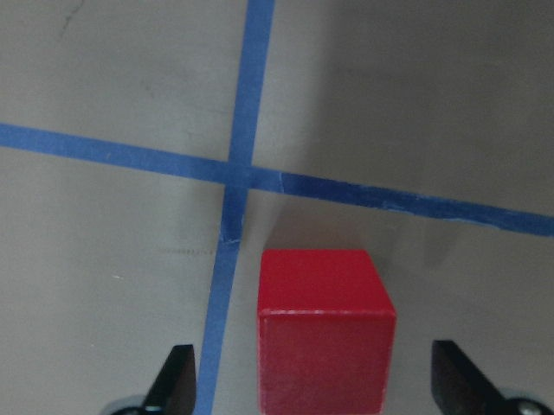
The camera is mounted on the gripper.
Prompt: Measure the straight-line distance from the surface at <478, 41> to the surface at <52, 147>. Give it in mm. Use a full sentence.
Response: The surface at <478, 41> and the surface at <52, 147> sit about 180 mm from each other.

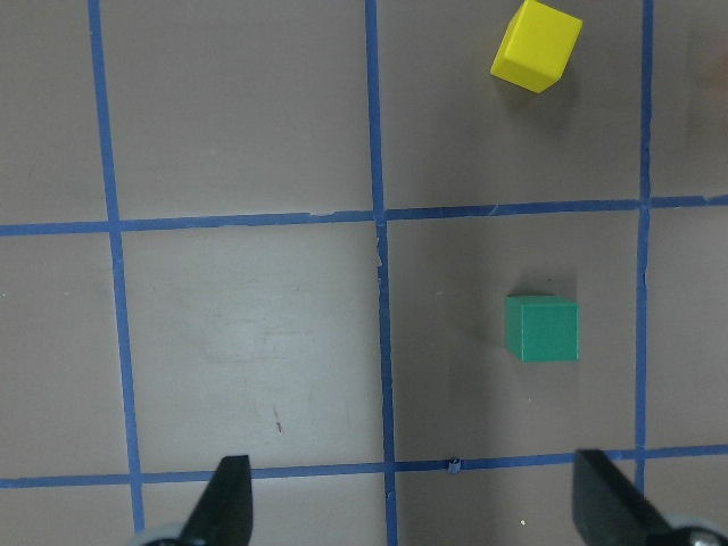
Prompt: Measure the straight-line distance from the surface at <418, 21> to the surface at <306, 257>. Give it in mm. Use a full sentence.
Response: The surface at <418, 21> and the surface at <306, 257> sit about 231 mm from each other.

